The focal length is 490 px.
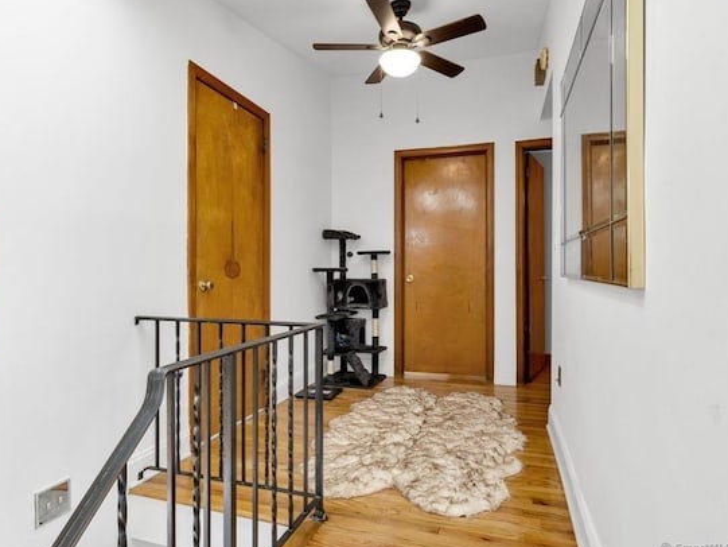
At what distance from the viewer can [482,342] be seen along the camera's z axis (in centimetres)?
425

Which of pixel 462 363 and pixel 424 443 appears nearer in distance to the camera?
pixel 424 443

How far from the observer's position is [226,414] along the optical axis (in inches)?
55.8

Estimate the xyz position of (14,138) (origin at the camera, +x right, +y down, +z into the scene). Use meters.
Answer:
(-1.30, -0.50, 1.84)

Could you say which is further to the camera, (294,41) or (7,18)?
(294,41)

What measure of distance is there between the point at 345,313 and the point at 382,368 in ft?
2.12

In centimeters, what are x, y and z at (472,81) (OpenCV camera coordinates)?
(93, -163, 415)

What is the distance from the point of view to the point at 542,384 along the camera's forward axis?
4.16 meters

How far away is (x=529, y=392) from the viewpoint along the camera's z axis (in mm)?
3882

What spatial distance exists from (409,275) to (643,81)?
3.39 meters

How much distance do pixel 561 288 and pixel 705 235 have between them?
1976 millimetres

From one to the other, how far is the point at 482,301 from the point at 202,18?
296 centimetres

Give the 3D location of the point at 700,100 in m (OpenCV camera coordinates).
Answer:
(0.55, -0.28, 0.79)

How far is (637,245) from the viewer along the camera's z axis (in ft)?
3.61

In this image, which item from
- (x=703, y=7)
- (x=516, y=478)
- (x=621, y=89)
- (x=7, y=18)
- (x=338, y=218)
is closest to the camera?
(x=703, y=7)

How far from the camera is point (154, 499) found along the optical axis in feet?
7.52

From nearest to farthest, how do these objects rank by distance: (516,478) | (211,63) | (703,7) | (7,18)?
1. (703,7)
2. (7,18)
3. (516,478)
4. (211,63)

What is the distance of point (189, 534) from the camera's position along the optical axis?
2295mm

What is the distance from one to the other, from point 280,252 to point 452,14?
80.9 inches

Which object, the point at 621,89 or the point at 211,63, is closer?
the point at 621,89

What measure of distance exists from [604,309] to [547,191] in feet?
12.5

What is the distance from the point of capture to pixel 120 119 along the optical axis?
2.33 m

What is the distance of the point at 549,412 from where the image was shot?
9.85ft
